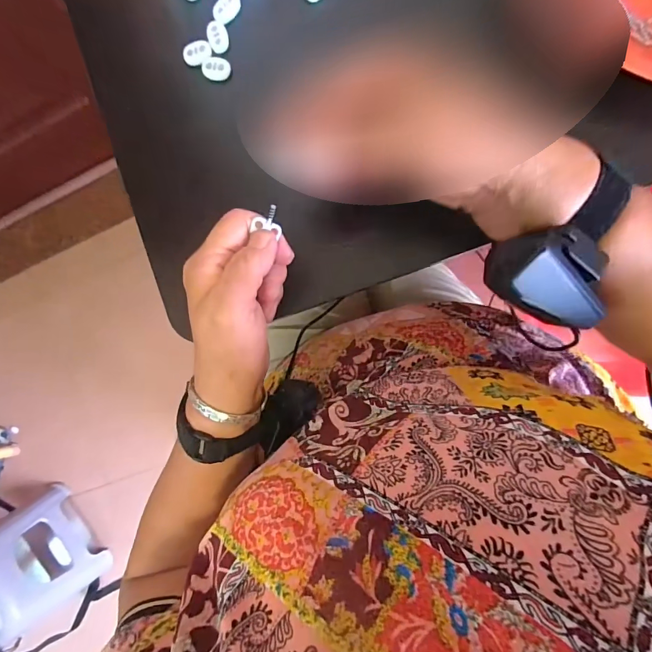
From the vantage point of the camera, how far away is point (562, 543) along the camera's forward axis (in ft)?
0.519

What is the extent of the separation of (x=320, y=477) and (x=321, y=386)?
13.4cm

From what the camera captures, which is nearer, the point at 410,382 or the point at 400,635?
the point at 400,635

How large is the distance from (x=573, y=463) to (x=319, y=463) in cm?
12.4

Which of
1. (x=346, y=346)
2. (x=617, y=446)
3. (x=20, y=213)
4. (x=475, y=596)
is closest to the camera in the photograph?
(x=475, y=596)

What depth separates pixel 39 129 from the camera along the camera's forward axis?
3.931 feet

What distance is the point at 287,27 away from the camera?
314mm

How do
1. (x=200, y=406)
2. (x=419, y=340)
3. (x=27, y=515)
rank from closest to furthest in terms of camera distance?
(x=200, y=406) < (x=419, y=340) < (x=27, y=515)

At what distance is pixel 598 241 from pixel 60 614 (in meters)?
1.390

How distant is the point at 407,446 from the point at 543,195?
14.7cm

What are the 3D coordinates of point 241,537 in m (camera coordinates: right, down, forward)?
(-0.047, 0.117, 0.204)

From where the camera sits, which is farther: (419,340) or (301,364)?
(301,364)

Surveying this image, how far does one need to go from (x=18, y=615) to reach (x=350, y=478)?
1208 millimetres

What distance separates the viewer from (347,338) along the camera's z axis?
1.249 feet

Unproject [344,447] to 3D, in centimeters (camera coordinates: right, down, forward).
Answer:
(1.0, 7.3, 23.0)

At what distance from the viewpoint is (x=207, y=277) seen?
0.733 feet

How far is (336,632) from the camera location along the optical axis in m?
0.163

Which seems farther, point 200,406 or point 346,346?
point 346,346

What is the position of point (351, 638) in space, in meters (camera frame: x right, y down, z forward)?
(0.011, 0.134, 0.159)

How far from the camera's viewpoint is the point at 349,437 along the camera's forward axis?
0.241m

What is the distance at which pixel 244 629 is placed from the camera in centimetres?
16.8

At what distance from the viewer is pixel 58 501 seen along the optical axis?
108.9 centimetres
